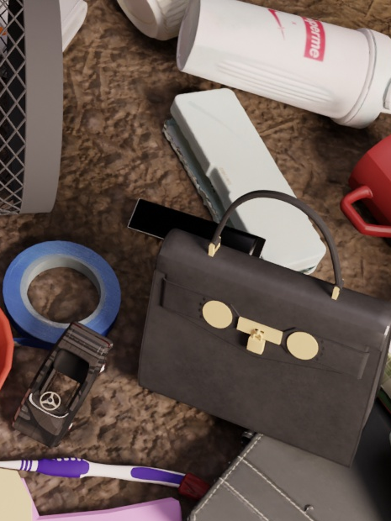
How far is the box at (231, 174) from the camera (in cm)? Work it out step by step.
Edge pixels: (197, 91), (308, 274)
Physical size parallel to the image plane ≈ 19.6 cm
Apparent size = √((308 - 197)² + (274 - 91)²) = 214 px
Focal length ≈ 770 px
Distance from the camera = focal length · physical size / apparent size = 770 · 19.6 / 214 = 70.5 cm
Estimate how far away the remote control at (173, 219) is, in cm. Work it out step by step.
Edge pixels: (132, 213), (261, 254)
Physical size parallel to the image plane ≈ 11.6 cm
Apparent size = √((261 - 132)² + (254 - 213)²) = 135 px
Distance from the camera = focal length · physical size / apparent size = 770 · 11.6 / 135 = 66.2 cm
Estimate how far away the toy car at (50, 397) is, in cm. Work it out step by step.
Edge pixels: (92, 331), (32, 438)
Physical size parallel to the image plane ≈ 9.1 cm
Apparent size = √((92 - 32)² + (438 - 331)²) = 123 px
Distance from the camera = focal length · physical size / apparent size = 770 · 9.1 / 123 = 57.0 cm
